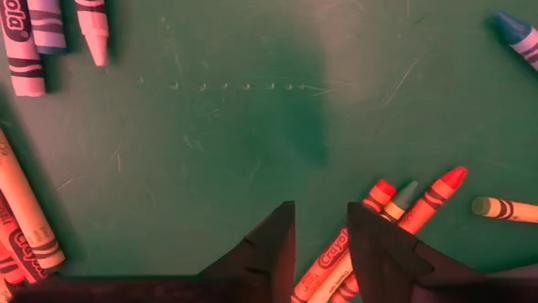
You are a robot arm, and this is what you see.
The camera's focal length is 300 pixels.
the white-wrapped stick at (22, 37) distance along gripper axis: 0.014 m
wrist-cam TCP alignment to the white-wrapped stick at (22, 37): 0.105 m to the left, then 0.062 m up
